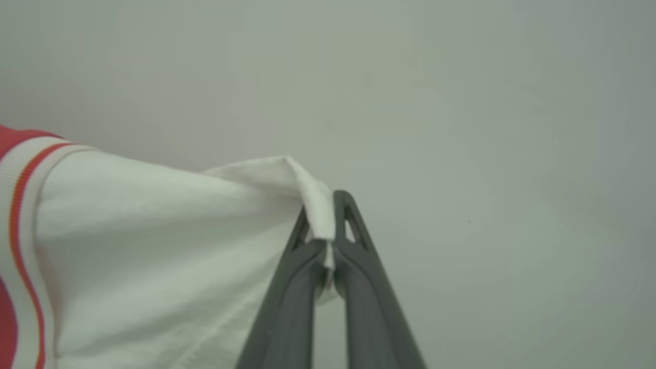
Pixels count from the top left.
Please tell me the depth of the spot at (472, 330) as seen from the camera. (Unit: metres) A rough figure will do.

I'd estimate 0.47 m.

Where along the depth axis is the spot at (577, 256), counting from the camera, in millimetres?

Somewhere near 434 mm.

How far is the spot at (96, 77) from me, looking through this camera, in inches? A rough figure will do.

About 15 in from the camera.

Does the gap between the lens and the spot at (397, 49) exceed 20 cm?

Yes

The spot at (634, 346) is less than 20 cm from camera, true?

No

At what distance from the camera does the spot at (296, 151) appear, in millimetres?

395 mm, roughly.

